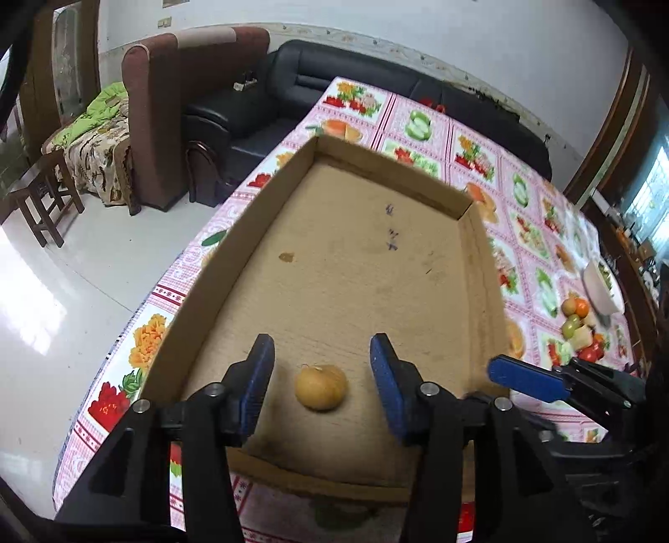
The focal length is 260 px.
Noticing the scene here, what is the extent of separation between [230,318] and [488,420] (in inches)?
5.88

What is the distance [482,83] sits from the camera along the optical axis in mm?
1023

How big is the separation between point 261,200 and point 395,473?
0.690 ft

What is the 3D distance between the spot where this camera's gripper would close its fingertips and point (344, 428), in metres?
0.059

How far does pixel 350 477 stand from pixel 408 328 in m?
0.113

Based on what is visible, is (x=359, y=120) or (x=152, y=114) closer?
(x=359, y=120)

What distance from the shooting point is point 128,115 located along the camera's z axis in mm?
741

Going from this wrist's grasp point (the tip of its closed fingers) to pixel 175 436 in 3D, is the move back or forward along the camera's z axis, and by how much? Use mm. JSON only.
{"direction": "back", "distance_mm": 68}

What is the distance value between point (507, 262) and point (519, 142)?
143.3 cm

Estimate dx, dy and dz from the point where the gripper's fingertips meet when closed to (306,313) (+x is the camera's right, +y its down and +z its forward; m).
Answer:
(-0.010, -0.008, 0.041)

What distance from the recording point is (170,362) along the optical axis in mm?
109

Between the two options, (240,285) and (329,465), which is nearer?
(329,465)

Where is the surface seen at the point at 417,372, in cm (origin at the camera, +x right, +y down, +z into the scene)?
(3.6, 3.8, 8.8)

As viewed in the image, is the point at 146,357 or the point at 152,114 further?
the point at 152,114

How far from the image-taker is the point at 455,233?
272 mm

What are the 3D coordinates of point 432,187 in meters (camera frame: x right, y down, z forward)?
(0.130, -0.101, 0.271)

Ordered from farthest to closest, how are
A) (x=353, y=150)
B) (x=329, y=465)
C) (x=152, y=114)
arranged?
(x=152, y=114)
(x=353, y=150)
(x=329, y=465)

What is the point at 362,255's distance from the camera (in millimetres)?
214

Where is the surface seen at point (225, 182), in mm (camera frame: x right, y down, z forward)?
(-469, -449, 1144)

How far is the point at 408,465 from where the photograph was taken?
12.2 centimetres

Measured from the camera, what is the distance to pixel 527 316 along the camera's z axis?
22.9cm

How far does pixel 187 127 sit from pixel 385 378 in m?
1.315

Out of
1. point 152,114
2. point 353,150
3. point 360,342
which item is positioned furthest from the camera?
point 152,114

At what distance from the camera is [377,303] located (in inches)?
7.42

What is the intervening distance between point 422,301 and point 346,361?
0.281 ft

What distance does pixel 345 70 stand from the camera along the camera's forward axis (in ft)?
3.534

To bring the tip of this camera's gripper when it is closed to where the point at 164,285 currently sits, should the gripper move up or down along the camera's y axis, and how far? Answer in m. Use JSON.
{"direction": "up", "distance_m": 0.026}
